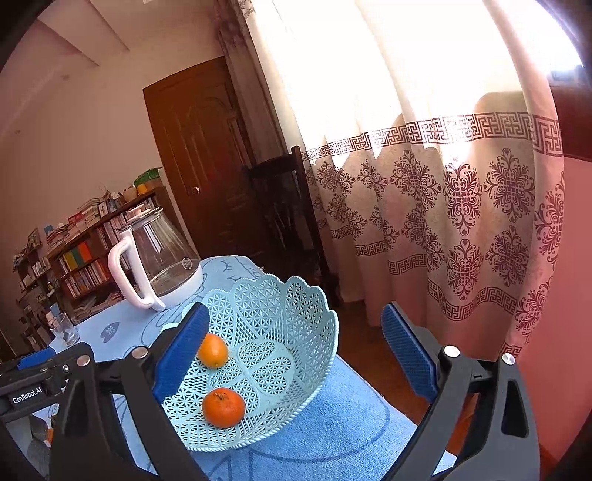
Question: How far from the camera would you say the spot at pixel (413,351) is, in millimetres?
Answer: 75 mm.

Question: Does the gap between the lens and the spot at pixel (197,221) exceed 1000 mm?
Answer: Yes.

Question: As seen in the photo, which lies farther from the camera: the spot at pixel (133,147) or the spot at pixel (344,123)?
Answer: The spot at pixel (133,147).

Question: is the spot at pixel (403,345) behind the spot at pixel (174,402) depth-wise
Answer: No.

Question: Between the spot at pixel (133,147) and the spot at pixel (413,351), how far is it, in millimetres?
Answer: 2256 mm.

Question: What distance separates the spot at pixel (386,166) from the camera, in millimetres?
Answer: 563 mm.

